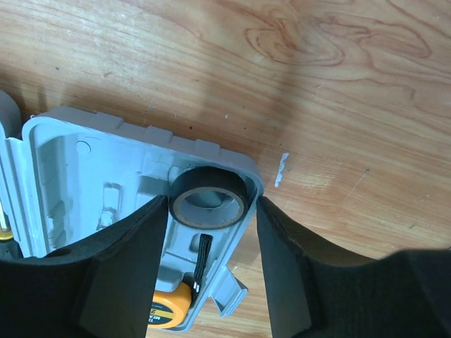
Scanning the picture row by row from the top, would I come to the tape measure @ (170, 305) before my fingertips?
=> no
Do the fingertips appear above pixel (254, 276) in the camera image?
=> yes
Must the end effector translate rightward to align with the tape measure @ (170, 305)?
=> no
